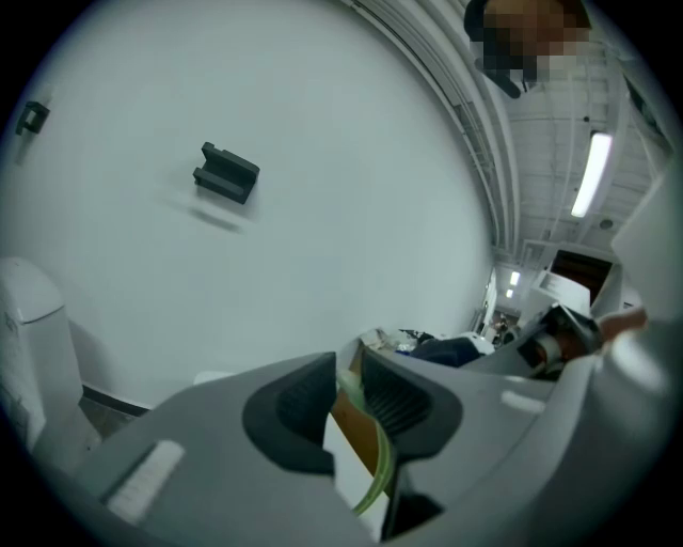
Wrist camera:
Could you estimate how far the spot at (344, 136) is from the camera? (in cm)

About 54.5 cm.

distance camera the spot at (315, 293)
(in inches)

The camera is 25.5 in from the spot at (315, 293).

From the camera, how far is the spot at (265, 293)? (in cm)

Around 53.8 cm.

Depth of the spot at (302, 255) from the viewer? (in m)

The camera is 0.583 m from the spot at (302, 255).

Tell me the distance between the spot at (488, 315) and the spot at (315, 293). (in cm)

About 427.9 cm, straight-line.

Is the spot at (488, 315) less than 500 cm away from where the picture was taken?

yes

